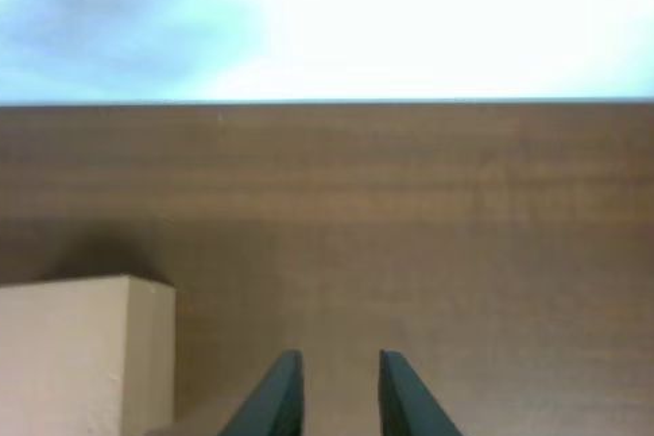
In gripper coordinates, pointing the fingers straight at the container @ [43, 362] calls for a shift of 10 in to the left and 7 in down.
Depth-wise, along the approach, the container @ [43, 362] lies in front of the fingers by 8 in.
